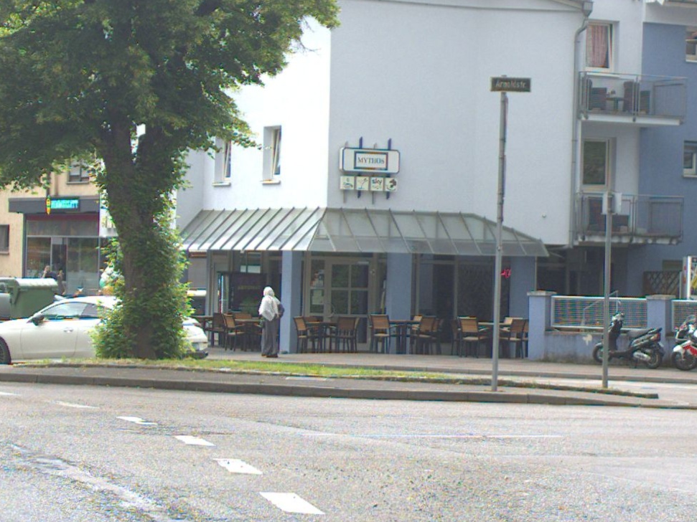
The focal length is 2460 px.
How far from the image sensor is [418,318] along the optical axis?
57357mm

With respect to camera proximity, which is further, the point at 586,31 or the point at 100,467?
the point at 586,31

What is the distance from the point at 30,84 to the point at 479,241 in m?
24.4

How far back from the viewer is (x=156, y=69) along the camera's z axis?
36.6 m

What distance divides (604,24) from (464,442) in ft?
118

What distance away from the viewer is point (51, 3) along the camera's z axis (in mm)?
36851

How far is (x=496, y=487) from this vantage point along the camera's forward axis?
1813 centimetres

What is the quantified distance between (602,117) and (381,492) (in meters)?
42.0

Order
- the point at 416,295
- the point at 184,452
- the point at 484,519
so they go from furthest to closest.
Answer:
the point at 416,295
the point at 184,452
the point at 484,519

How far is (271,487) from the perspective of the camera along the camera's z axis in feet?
56.6

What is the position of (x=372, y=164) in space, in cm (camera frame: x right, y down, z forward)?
(54, -220, 5650)

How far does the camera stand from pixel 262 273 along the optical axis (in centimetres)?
6319

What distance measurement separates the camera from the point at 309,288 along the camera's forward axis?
58.2 metres

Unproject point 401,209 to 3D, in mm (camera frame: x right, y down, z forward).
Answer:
(1239, -1202, 57091)

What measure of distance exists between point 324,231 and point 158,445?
36240 mm

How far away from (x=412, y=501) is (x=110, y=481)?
89.8 inches

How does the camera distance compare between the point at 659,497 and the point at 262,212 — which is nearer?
the point at 659,497

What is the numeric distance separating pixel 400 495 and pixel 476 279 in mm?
43457

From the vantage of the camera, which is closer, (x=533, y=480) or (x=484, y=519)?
(x=484, y=519)

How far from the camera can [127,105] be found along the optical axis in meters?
38.4

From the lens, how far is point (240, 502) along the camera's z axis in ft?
52.5

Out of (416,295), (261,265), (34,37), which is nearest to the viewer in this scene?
(34,37)

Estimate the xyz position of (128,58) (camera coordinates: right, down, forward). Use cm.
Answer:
(-331, -303, 3706)
